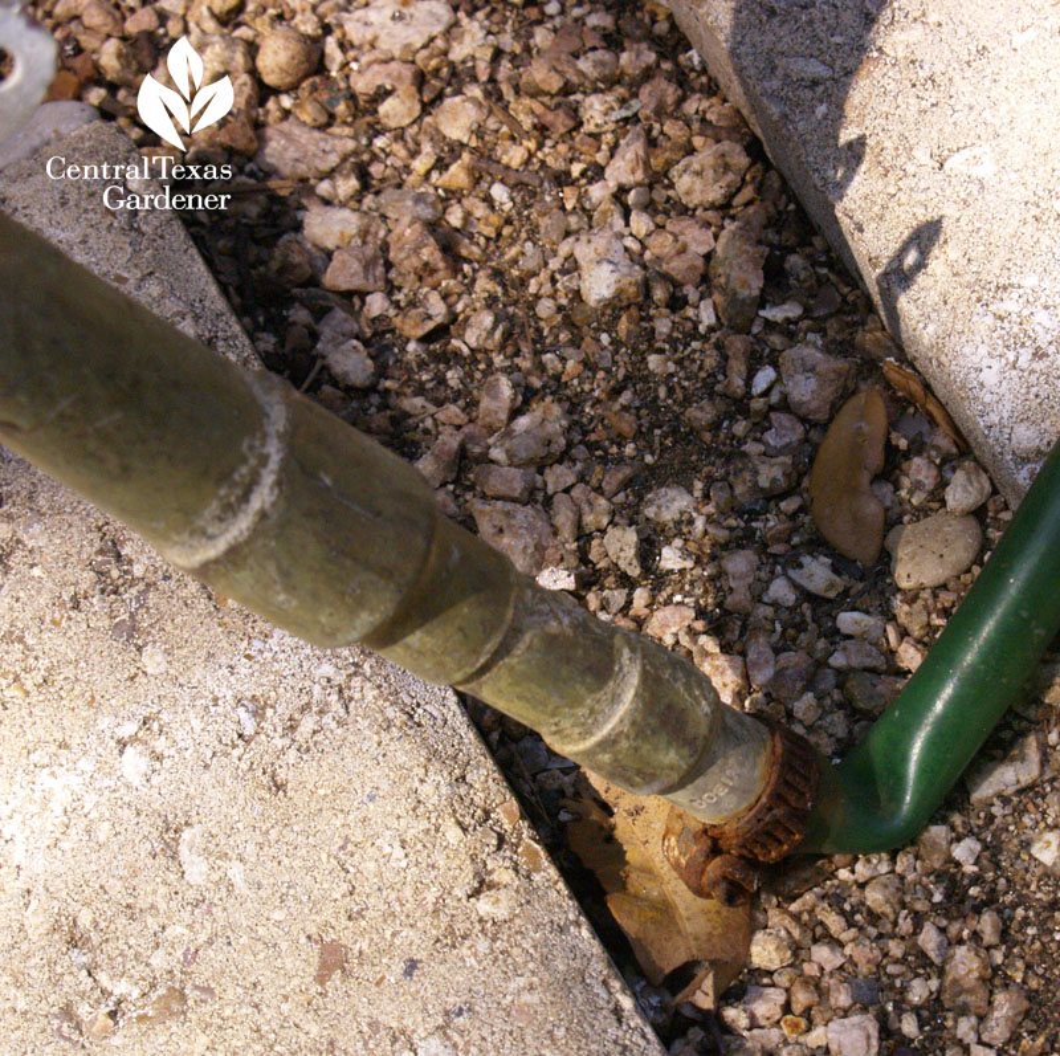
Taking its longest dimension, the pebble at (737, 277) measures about three centimetres.
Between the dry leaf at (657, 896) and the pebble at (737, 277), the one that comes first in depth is the dry leaf.
